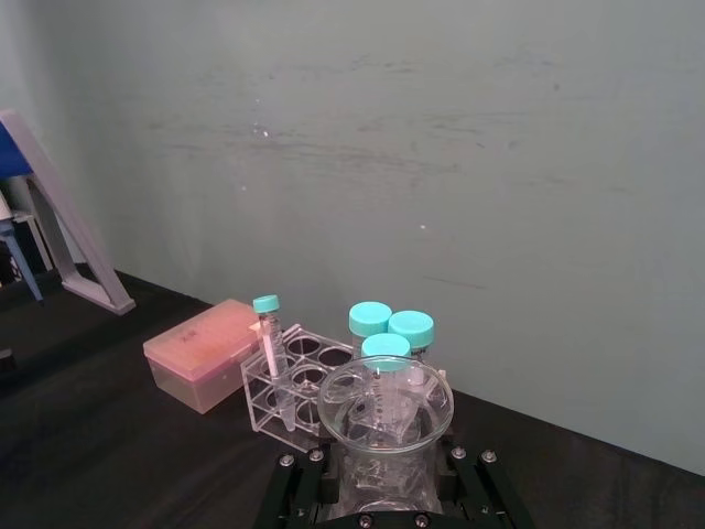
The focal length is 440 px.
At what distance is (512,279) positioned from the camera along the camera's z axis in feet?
2.14

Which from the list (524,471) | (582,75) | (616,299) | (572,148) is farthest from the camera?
(616,299)

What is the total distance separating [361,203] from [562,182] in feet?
1.04

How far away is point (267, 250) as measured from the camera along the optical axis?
0.93 metres

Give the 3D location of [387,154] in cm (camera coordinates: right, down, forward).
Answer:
(5.6, -17.6, 69.0)

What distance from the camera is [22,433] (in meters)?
0.41

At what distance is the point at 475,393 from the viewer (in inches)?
30.32

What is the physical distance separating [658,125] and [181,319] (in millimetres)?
633

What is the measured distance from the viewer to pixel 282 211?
0.86 meters

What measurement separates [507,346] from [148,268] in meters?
1.01

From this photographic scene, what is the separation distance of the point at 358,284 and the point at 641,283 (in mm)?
451

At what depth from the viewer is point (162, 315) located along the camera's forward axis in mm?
598

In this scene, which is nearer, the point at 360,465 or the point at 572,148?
the point at 360,465

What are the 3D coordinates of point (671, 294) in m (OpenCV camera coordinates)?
(0.406, 0.037, 0.546)

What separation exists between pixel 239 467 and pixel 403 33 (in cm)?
57.6

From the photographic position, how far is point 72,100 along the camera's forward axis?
1.14 m

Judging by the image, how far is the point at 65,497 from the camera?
34.7cm

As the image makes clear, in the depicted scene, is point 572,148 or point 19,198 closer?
point 572,148

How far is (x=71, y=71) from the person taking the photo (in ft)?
3.56

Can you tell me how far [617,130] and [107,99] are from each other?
1.09 metres

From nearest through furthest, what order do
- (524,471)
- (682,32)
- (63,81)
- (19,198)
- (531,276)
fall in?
(524,471) → (682,32) → (531,276) → (63,81) → (19,198)

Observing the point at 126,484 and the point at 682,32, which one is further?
the point at 682,32

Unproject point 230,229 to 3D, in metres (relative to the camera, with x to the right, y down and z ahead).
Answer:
(-0.272, -0.080, 0.974)
